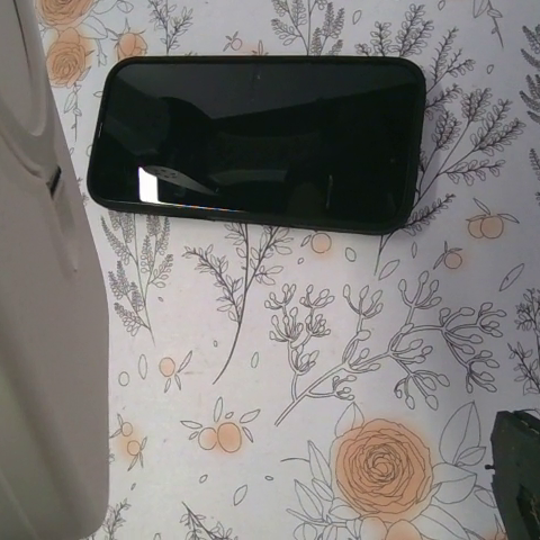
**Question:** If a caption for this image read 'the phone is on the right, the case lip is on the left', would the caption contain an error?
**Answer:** yes

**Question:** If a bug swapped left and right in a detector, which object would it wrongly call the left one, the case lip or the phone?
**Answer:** the case lip

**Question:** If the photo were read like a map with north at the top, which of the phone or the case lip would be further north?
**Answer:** the phone

